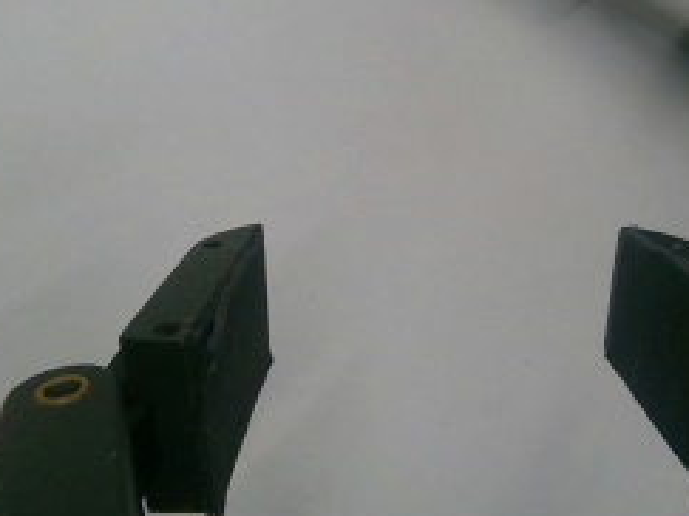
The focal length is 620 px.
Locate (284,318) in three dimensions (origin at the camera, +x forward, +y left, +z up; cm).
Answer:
(18.2, 1.7, -1.8)

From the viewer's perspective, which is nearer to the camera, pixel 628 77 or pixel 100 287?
pixel 100 287

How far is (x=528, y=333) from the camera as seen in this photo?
0.678 feet

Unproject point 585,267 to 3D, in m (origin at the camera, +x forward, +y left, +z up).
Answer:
(0.232, -0.093, -0.004)

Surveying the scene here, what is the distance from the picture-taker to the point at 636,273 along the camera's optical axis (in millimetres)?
96

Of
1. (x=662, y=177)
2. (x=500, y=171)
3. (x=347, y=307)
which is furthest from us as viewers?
(x=662, y=177)

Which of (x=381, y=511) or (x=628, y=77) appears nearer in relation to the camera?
(x=381, y=511)

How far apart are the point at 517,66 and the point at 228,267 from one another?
0.25 metres

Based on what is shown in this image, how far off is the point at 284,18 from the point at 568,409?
19.0 cm

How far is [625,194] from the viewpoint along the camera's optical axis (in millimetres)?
266

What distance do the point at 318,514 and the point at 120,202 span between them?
4.20 inches

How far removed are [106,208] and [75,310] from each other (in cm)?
3.5

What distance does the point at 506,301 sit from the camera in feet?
0.69

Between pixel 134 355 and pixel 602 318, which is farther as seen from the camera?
pixel 602 318

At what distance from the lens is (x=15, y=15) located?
21.6 cm

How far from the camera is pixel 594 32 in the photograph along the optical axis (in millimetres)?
336

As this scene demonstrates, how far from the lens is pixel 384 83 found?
0.26m

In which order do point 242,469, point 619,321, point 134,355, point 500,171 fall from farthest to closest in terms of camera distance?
1. point 500,171
2. point 242,469
3. point 619,321
4. point 134,355

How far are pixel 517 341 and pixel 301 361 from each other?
7.5cm

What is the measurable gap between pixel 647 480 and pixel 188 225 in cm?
16.4

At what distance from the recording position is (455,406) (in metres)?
0.18

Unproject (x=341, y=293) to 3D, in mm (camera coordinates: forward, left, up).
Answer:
(193, 1, -11)

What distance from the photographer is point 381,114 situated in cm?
24.5
